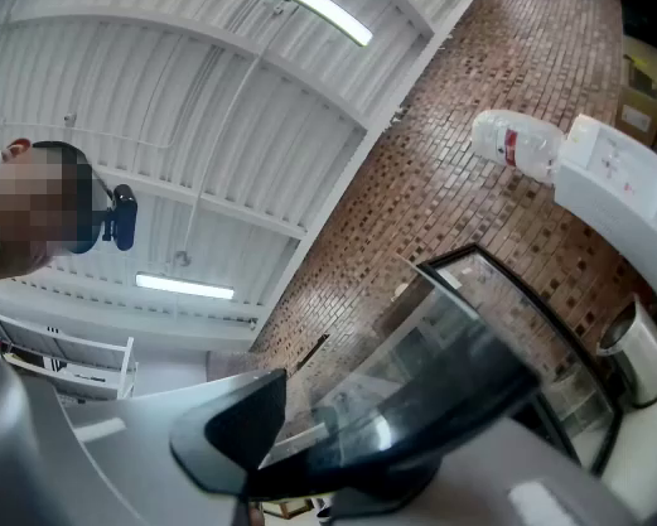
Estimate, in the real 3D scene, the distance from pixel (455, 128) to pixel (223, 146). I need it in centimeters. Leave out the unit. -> 203
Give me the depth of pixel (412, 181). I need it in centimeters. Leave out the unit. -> 137
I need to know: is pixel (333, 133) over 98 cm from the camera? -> yes
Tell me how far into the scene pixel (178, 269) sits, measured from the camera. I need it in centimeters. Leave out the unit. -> 204
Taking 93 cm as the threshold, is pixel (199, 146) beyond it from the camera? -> yes
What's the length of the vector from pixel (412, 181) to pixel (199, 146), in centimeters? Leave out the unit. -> 196
